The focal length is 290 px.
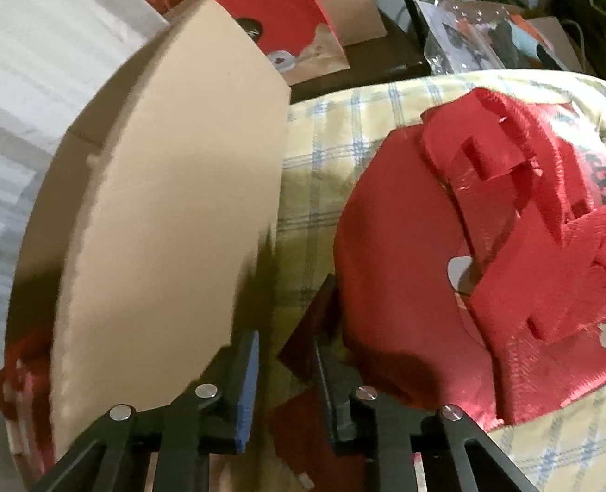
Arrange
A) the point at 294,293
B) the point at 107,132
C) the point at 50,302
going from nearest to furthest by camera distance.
the point at 294,293 → the point at 50,302 → the point at 107,132

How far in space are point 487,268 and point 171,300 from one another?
0.121 m

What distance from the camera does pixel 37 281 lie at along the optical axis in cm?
18.6

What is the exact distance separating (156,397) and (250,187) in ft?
0.369

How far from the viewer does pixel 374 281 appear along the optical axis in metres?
0.122

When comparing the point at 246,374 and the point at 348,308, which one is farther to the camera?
the point at 348,308

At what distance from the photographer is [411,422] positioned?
66 millimetres

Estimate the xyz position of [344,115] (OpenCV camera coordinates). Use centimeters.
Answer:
(3.0, -9.2, 18.4)

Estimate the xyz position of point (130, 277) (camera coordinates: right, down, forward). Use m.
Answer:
(-0.057, 0.010, 0.081)

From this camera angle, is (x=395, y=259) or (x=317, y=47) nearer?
(x=395, y=259)

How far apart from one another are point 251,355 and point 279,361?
2.29 inches

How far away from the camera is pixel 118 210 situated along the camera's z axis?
79 millimetres

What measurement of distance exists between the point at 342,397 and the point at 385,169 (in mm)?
103

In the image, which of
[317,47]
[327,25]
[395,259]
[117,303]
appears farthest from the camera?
[317,47]

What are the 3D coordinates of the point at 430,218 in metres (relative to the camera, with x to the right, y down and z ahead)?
(0.054, -0.012, 0.113)

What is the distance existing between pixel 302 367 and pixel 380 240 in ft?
0.248

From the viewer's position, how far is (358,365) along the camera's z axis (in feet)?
0.380

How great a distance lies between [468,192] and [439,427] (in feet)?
0.292

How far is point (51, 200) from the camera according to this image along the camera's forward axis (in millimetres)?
205

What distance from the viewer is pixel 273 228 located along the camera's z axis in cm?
16.8

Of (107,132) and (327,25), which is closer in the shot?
(107,132)

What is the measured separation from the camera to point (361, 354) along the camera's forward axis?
4.51 inches

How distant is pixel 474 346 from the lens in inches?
3.56
